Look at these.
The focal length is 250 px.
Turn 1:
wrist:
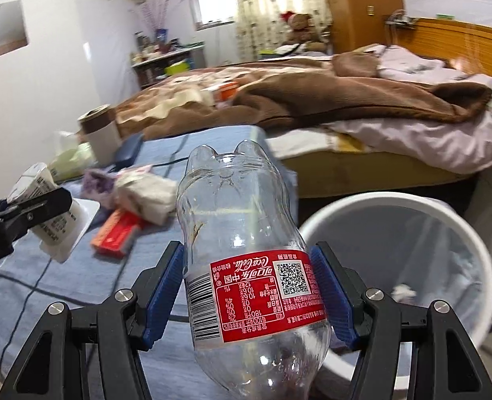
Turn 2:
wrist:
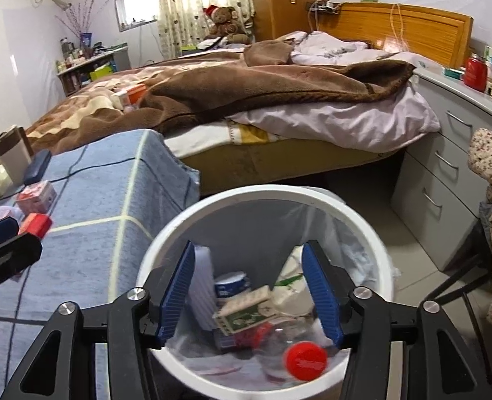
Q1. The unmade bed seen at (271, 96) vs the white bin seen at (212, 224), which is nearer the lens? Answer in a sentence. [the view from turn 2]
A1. The white bin is in front.

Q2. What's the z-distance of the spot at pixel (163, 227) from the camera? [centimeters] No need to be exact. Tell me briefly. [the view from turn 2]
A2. About 38 cm.

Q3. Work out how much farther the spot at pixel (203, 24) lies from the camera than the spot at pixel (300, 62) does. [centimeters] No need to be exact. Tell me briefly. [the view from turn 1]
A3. 73 cm, approximately.

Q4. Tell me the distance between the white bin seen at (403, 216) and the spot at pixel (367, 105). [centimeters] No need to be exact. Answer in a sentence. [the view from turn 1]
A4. They're about 45 cm apart.

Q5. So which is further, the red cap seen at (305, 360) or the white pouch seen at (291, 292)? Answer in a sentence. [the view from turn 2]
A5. The white pouch sits farther back.

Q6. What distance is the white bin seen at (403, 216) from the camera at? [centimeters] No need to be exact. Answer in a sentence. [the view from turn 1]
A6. I'd estimate 28 cm.

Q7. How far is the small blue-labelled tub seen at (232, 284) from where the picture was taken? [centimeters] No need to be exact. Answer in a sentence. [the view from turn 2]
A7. That's 29 cm.

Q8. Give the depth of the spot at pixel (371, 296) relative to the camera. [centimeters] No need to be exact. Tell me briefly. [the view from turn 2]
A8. Somewhere near 7 cm.

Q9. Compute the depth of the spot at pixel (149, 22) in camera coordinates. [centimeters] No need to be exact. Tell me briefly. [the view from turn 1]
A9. Roughly 214 cm.

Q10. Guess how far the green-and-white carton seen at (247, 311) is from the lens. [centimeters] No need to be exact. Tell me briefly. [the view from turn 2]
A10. Roughly 26 cm from the viewpoint.

